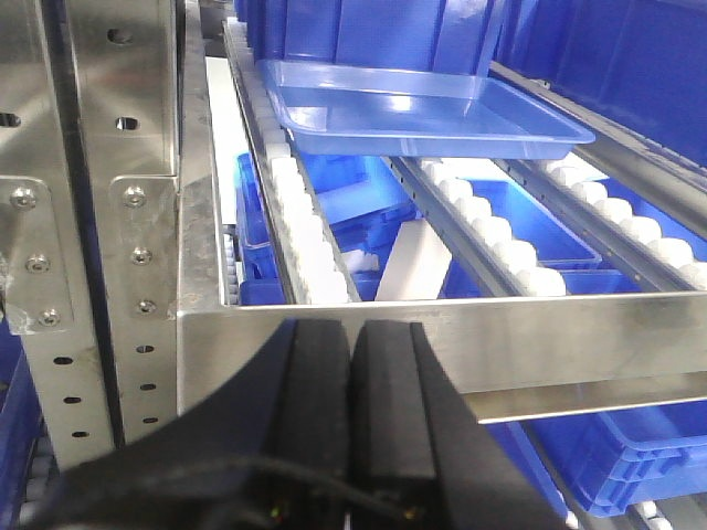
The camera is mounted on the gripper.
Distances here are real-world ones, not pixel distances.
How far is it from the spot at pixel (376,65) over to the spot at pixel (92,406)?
around 0.515 metres
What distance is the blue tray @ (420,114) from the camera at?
around 0.624 metres
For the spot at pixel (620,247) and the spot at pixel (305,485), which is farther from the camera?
the spot at pixel (620,247)
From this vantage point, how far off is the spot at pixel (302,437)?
around 0.076 metres
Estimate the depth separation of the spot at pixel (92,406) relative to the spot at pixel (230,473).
around 0.370 metres
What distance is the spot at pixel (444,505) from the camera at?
around 0.065 metres
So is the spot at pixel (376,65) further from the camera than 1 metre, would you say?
no
